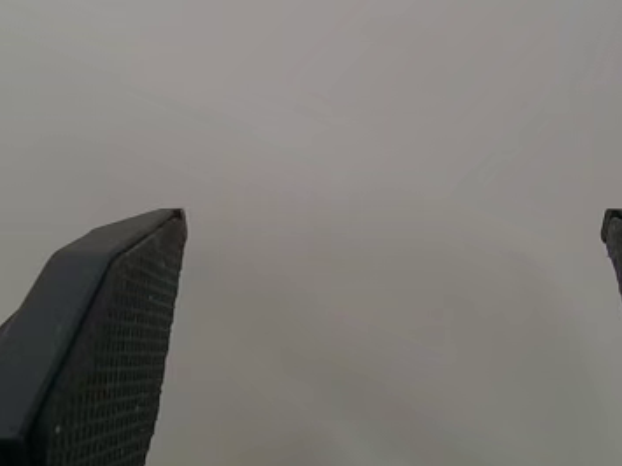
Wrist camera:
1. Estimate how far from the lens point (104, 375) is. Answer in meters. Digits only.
0.07
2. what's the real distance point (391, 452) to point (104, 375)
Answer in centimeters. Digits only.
5
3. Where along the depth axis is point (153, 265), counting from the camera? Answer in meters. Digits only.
0.09
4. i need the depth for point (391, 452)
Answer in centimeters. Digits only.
10
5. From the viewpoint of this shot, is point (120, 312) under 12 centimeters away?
Yep.
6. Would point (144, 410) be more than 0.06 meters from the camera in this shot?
Yep.
